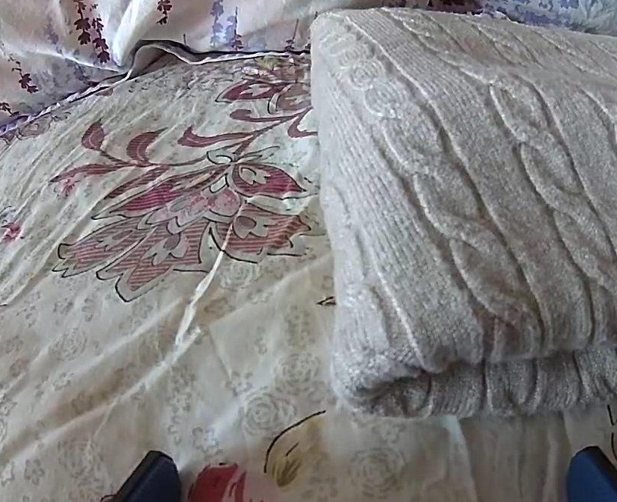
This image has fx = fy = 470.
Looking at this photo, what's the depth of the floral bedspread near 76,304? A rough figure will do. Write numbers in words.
One hundred fifty-five millimetres
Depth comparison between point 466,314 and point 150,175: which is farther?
Point 150,175
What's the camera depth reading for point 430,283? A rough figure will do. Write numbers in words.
Eighty-nine millimetres
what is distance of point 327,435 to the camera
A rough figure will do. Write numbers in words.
One hundred ten millimetres
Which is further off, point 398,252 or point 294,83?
Point 294,83
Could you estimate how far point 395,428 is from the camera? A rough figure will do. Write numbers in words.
One hundred nine millimetres
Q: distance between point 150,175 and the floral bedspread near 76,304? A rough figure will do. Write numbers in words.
Seventy-eight millimetres
